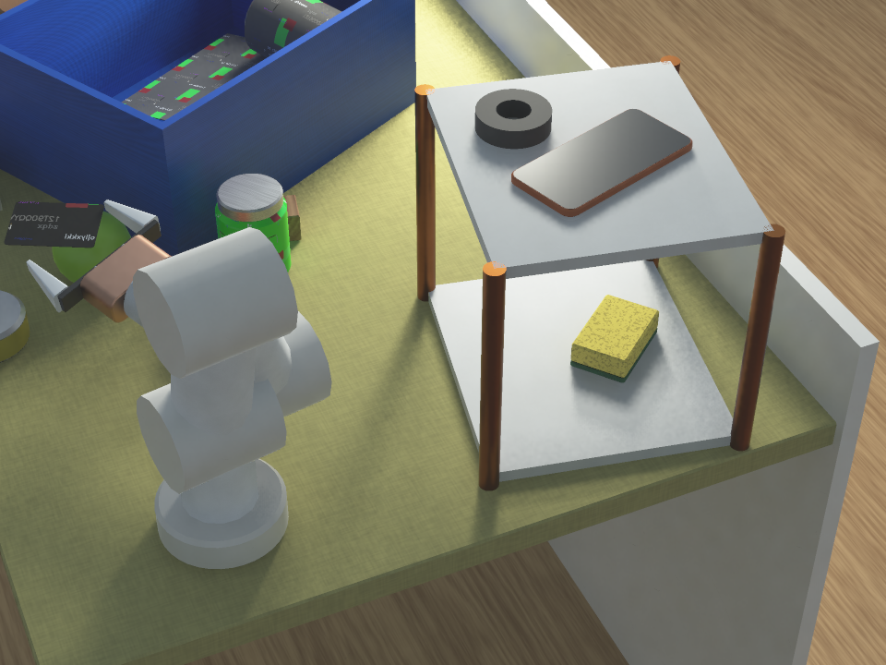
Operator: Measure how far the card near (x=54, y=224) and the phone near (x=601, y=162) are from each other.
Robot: Just about 0.52 m.
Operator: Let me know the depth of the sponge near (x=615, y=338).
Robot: 1.60 m, roughly.
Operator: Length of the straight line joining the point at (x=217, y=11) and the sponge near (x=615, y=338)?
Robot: Roughly 0.77 m.
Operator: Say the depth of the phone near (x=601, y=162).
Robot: Around 1.45 m.
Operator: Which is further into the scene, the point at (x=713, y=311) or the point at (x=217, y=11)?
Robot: The point at (x=217, y=11) lies farther out.
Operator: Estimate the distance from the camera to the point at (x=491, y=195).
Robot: Close to 1.43 m.
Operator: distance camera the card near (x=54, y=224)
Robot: The camera is 1.57 m from the card near (x=54, y=224).
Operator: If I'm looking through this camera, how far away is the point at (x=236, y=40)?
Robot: Approximately 2.02 m.
